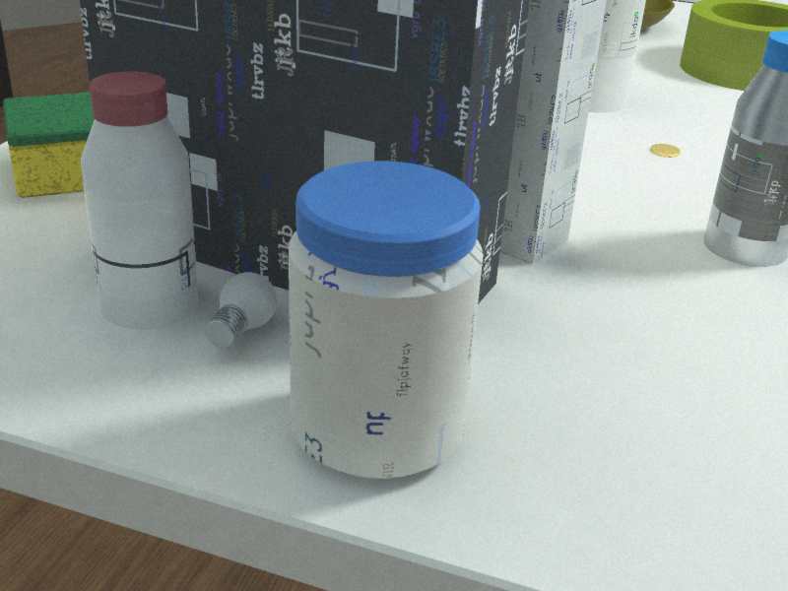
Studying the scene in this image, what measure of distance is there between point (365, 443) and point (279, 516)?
3.9 cm

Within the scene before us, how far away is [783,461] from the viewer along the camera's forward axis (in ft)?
1.187

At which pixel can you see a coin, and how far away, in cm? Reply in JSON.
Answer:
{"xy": [665, 150], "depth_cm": 62.8}

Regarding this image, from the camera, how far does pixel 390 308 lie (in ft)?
0.979

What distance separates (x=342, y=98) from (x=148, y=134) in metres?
0.080

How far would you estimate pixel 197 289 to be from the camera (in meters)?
0.437

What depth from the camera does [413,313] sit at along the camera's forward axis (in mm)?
301

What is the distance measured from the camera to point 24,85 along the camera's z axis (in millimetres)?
3044

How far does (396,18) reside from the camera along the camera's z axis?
14.30 inches

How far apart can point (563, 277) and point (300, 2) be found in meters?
0.191

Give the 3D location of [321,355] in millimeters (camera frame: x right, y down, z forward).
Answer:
(-24, 20, 316)

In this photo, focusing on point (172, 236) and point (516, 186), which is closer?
point (172, 236)

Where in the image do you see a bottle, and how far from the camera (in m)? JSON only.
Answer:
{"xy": [139, 204], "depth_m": 0.388}

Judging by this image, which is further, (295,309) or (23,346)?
(23,346)

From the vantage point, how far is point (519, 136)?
1.516ft

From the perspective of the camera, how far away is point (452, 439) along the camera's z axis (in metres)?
0.344

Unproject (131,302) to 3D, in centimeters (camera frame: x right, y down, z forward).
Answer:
(-11.4, 0.3, 41.2)

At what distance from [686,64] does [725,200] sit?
1.094 ft

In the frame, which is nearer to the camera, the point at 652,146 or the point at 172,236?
the point at 172,236
